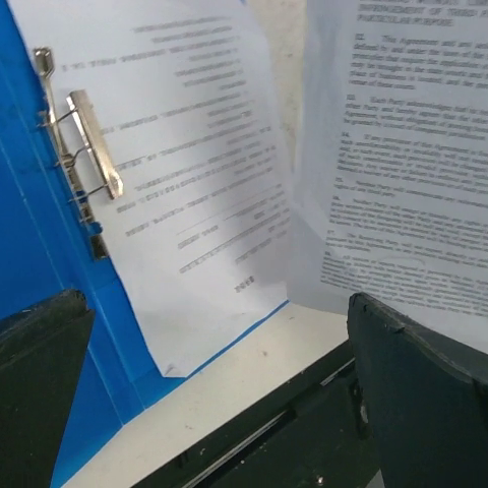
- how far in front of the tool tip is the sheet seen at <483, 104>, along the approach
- 10.6 centimetres
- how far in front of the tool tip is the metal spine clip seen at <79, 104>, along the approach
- 15.5 centimetres
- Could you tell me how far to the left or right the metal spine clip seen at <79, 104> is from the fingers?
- left by 8.9 centimetres
